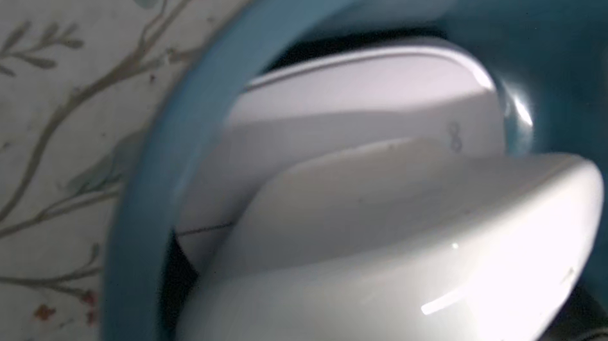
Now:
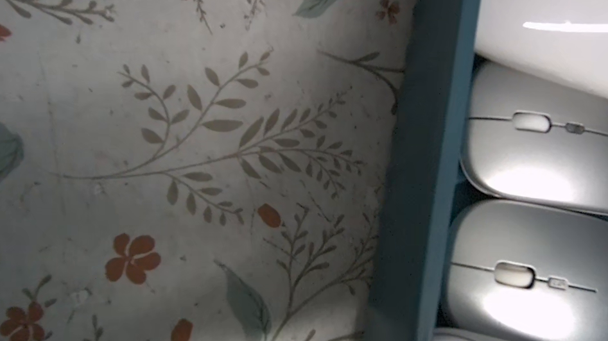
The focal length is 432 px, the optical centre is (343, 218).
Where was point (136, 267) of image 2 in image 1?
out of view
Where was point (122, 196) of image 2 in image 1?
out of view
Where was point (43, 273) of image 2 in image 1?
out of view
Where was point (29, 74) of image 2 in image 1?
out of view
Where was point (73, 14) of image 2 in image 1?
out of view
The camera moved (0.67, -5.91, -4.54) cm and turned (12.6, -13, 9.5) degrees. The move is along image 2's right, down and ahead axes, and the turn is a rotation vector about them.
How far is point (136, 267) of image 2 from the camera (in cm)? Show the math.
Same point in image 1: out of view, so can't triangulate
Estimated depth: about 14.5 cm
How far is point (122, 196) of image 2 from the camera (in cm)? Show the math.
Same point in image 1: out of view, so can't triangulate
Estimated depth: about 14.4 cm
